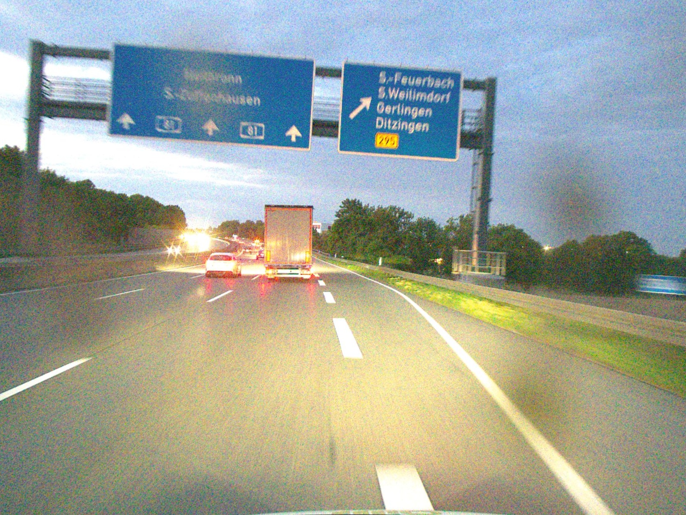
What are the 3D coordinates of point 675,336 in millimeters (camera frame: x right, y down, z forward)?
(4497, 1018, 9338)

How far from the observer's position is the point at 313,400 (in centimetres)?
726

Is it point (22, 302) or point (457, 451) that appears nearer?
point (457, 451)

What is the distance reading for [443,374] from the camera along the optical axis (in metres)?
9.00

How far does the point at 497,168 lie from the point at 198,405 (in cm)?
2678

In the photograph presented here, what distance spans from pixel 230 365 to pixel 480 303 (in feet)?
32.7

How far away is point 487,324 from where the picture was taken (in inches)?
621

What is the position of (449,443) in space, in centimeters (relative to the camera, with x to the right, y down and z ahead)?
(88, 146, 571)

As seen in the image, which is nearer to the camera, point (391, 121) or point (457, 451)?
point (457, 451)

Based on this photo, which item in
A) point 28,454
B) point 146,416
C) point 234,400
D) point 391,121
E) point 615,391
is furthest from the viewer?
point 391,121

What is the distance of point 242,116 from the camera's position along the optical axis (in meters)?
31.5

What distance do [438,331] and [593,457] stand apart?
8.82 metres

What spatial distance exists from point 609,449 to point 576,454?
10.0 inches

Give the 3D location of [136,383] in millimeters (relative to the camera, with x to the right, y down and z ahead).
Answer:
(-2410, 1402, 8100)

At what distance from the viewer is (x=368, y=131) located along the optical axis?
3174cm

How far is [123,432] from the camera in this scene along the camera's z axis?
591 cm

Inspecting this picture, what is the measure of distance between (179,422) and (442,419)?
2.42 m

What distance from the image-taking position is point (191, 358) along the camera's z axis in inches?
400

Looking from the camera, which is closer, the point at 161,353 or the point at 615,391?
the point at 615,391

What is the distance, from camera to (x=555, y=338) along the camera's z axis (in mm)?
12711

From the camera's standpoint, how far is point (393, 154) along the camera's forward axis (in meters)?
31.8

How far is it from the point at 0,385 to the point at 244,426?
3.41 m

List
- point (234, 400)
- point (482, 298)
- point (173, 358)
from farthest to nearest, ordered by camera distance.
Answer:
point (482, 298)
point (173, 358)
point (234, 400)
